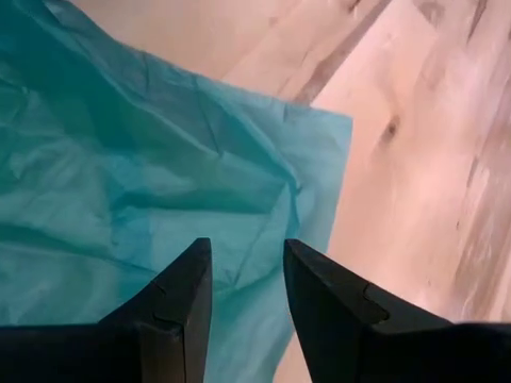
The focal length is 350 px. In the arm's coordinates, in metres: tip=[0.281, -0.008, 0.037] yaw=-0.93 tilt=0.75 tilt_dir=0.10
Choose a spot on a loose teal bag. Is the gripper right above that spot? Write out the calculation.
Loose teal bag: at (68, 182)
Going straight down, the gripper lands at: (202, 264)
Offset right in the picture ≈ -0.056 m
Offset up in the picture ≈ 0.029 m
Picture right, in the arm's axes = (cos(yaw), sin(yaw)) = (cos(-0.93), sin(-0.93)) = (0.598, -0.802)
Picture up, in the arm's axes = (-sin(yaw), cos(yaw)) = (0.802, 0.598)
Move = offset right × picture right + offset up × picture up = -0.056 × (0.598, -0.802) + 0.029 × (0.802, 0.598) = (-0.010, 0.062) m
Goal = tip + move = (0.281, -0.008) + (-0.010, 0.062) = (0.271, 0.054) m
Distance to move = √((-0.010)² + 0.062²) = 0.063 m
Lined up (within 0.02 m)? 0.063 ≥ 0.02, so no
